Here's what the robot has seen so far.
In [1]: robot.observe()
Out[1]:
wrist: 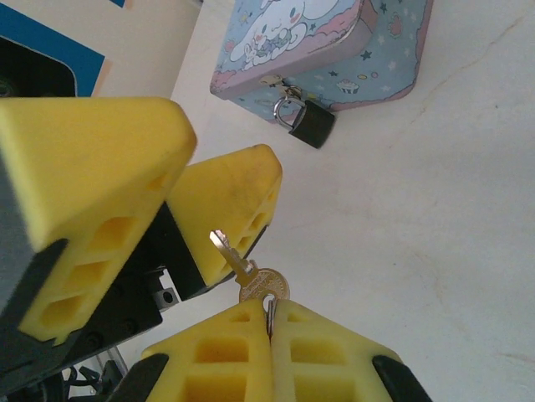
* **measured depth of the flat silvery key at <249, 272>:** 9.6 centimetres
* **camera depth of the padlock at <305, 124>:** 27.3 centimetres
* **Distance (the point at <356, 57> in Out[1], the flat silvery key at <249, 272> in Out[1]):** 16.8 centimetres
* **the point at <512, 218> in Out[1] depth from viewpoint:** 16.4 centimetres
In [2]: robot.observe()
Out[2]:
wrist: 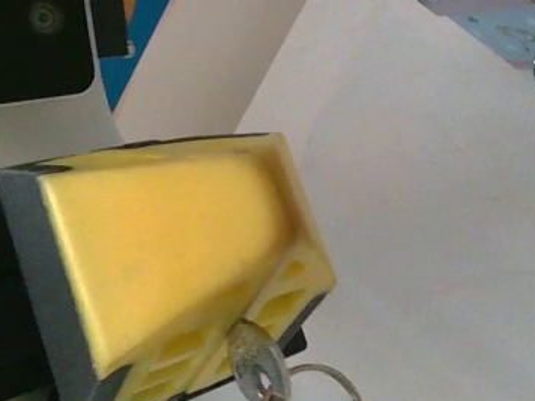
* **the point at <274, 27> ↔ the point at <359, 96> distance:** 30.8 centimetres
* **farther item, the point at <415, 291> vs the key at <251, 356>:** the point at <415, 291>
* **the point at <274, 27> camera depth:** 76.5 centimetres
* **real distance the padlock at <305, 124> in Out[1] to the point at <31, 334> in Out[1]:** 23.7 centimetres
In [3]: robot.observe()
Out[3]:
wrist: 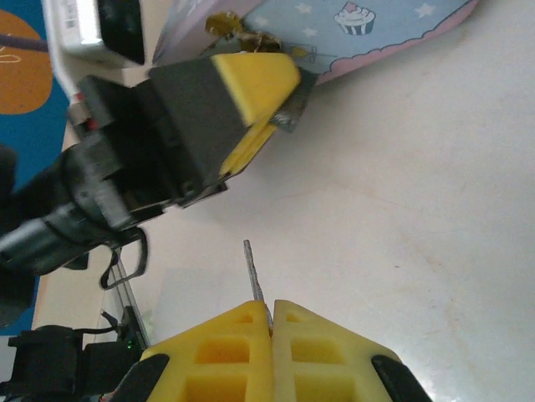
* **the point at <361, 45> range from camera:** 15.9 centimetres
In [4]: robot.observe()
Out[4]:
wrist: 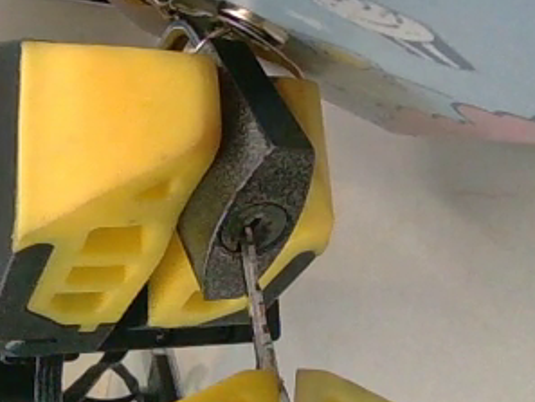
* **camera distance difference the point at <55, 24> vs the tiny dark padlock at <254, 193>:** 7.6 centimetres
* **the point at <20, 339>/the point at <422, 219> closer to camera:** the point at <20, 339>
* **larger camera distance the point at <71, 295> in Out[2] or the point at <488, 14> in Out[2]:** the point at <488, 14> in Out[2]
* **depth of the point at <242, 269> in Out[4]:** 11.5 centimetres
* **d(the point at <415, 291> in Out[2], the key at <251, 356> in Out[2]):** 26.1 centimetres
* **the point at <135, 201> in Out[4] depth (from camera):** 10.6 centimetres
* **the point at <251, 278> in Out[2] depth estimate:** 8.7 centimetres
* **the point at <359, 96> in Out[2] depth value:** 49.6 centimetres
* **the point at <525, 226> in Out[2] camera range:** 29.9 centimetres
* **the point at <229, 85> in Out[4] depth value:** 10.4 centimetres
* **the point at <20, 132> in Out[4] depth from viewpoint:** 10.8 centimetres
